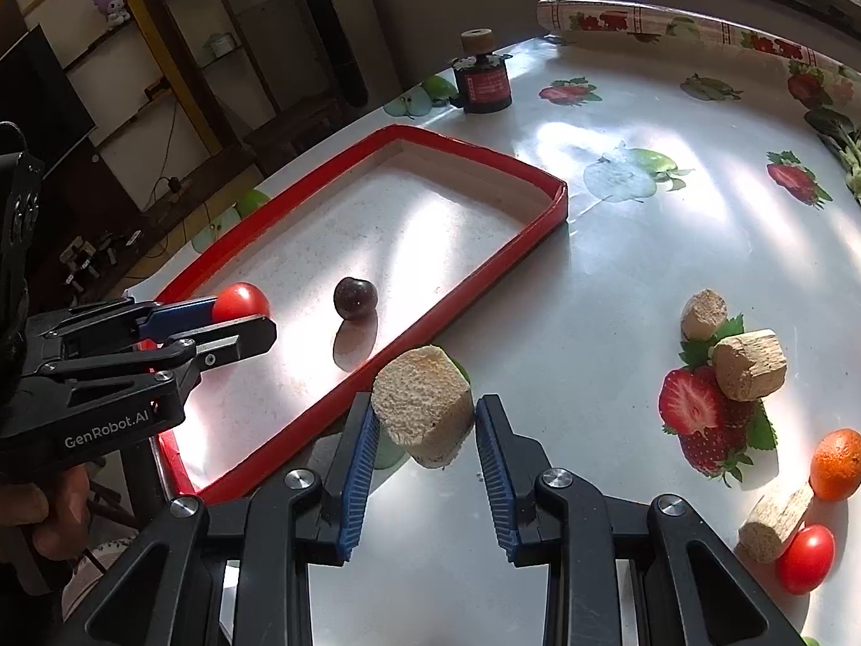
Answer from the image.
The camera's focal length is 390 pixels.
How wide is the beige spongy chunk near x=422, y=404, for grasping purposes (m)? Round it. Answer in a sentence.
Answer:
From the image, the width of the beige spongy chunk near x=422, y=404 is estimated at 0.03 meters.
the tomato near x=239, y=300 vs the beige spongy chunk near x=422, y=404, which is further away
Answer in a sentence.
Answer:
Of the tomato near x=239, y=300 and the beige spongy chunk near x=422, y=404, the more distant from the viewpoint is the tomato.
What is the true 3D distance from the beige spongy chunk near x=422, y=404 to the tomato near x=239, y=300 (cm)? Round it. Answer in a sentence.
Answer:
From the beige spongy chunk near x=422, y=404 to the tomato near x=239, y=300 it is 12 centimeters.
